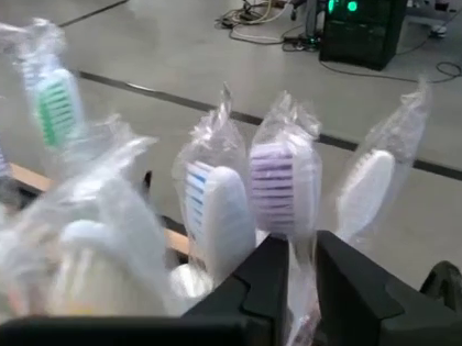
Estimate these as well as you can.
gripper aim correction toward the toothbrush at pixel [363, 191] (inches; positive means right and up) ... +0.9, +0.3
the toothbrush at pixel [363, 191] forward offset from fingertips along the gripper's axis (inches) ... 0.9
